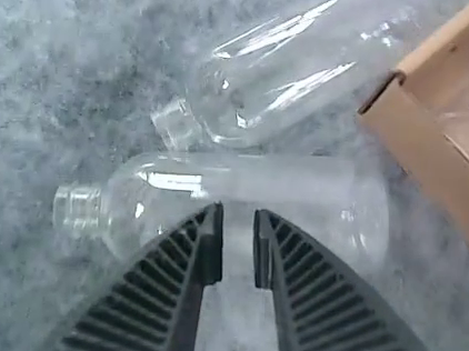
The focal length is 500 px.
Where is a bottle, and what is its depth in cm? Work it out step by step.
Pixel: (299, 60)
Edge pixels: (271, 18), (320, 108)
Span in the image = √((320 − 271)² + (108 − 18)²) = 102 px
Physical span ≈ 4.9 cm
Distance = focal length × physical span / span in the image = 500 × 4.9 / 102 = 24.0 cm
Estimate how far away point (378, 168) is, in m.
0.214
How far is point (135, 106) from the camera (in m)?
0.215
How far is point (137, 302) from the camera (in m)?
0.096
